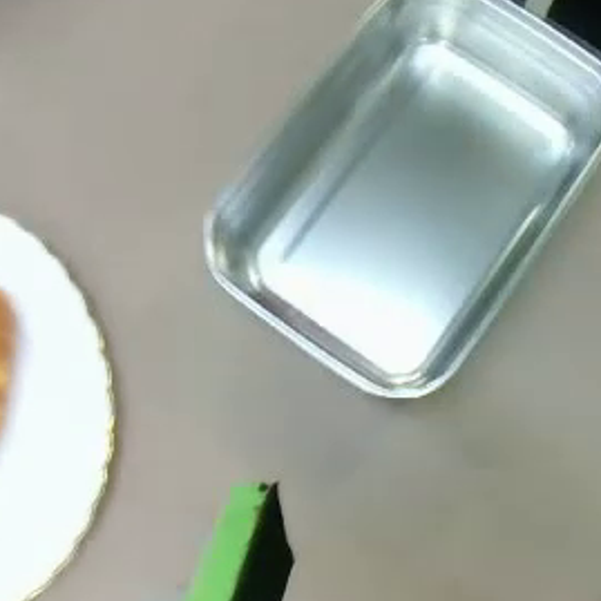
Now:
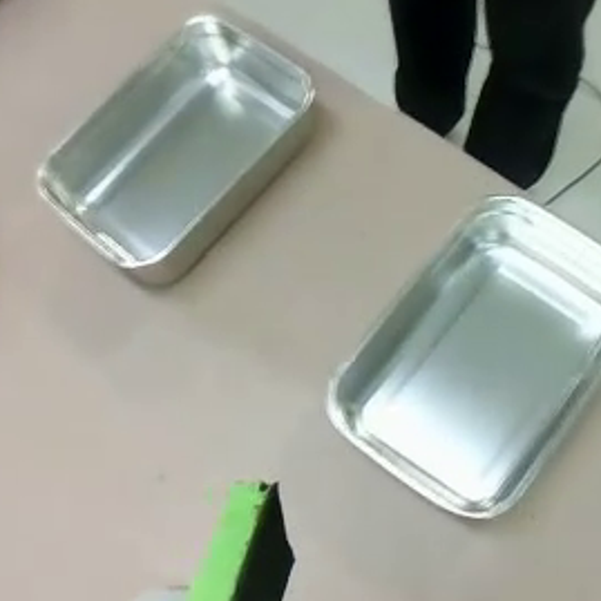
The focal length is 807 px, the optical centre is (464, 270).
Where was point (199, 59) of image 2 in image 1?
[415, 31]
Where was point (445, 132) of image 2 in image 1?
hidden
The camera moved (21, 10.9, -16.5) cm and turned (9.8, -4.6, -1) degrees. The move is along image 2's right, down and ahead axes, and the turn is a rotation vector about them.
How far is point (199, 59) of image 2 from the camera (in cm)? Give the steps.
In image 1: (415, 31)
Lens distortion: too large to triangulate
Depth ~ 57.7 cm
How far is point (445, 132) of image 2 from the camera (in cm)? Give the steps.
In image 1: hidden, so can't triangulate
Depth ~ 154.6 cm
